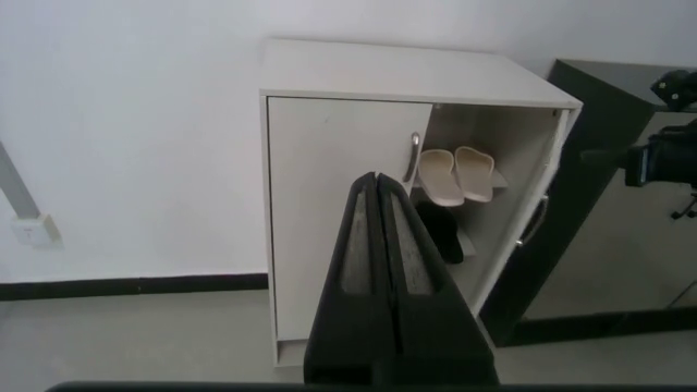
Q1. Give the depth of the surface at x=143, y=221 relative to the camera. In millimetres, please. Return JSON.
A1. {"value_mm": 873}

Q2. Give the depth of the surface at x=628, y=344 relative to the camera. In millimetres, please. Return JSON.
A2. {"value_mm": 1112}

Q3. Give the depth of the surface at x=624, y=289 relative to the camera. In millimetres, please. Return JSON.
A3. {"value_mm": 943}

